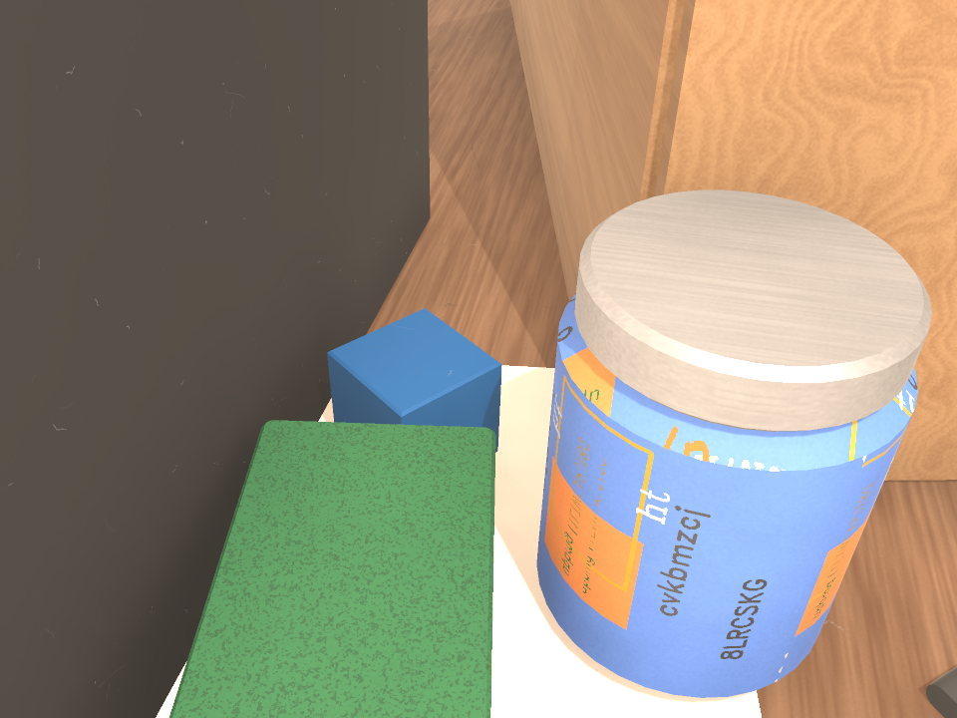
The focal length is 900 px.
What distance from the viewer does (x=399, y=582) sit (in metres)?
0.19

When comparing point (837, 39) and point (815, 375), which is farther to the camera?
point (837, 39)

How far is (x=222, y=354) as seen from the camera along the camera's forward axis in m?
0.21

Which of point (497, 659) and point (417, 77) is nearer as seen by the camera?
point (497, 659)

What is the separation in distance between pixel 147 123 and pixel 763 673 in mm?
174

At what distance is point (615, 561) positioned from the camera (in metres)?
0.19

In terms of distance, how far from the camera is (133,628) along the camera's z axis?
19.0cm

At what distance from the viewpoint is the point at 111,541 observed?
0.18 meters

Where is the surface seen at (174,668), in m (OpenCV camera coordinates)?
(-0.071, 0.073, 0.212)

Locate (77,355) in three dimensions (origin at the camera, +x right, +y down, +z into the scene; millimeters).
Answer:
(-69, -1, 156)

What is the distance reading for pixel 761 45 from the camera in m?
0.19

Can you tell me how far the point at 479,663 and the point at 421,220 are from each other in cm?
23.1

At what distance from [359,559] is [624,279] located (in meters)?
0.08

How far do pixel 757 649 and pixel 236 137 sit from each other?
161 millimetres

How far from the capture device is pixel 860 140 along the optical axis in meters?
0.20

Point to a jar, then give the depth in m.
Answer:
(721, 433), 0.163 m

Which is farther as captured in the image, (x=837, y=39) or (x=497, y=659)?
(x=497, y=659)

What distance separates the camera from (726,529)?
6.77 inches
